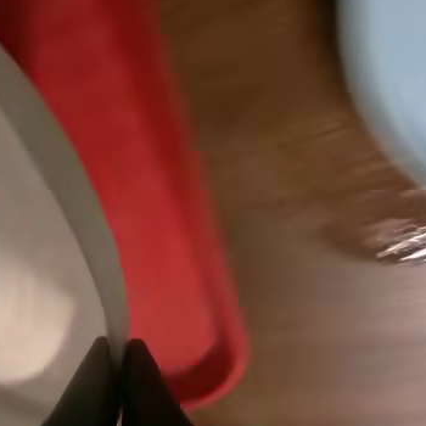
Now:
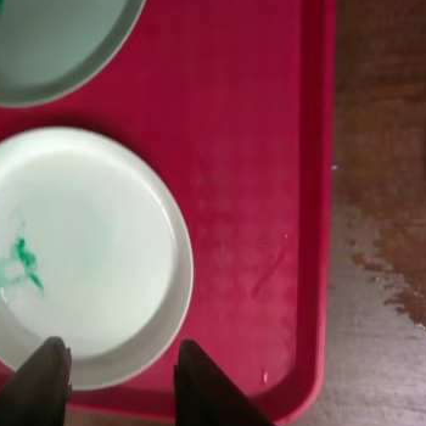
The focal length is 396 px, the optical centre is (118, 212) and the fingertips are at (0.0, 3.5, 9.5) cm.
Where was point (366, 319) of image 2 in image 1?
[292, 262]
